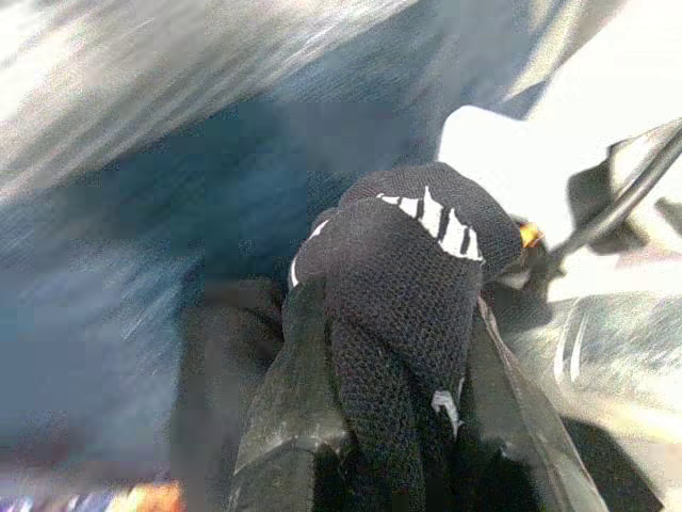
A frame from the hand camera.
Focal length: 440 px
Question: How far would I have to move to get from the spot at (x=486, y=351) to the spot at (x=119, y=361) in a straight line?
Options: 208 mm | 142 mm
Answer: 208 mm

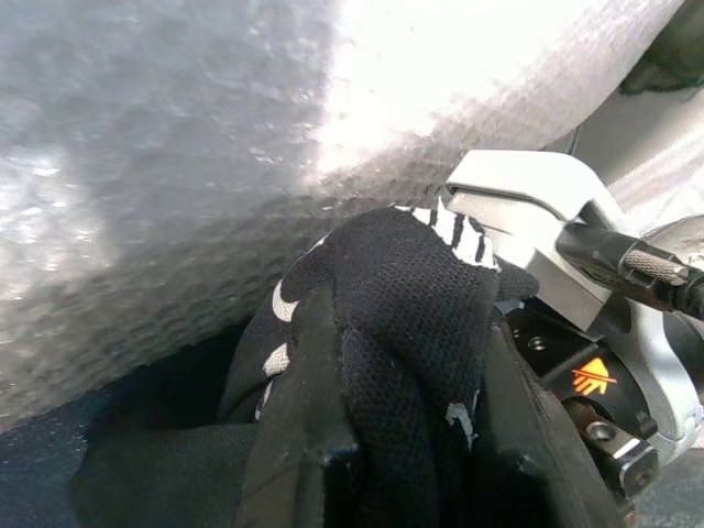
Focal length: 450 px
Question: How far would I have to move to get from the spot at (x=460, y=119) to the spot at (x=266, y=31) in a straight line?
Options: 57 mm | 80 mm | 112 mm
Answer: 80 mm

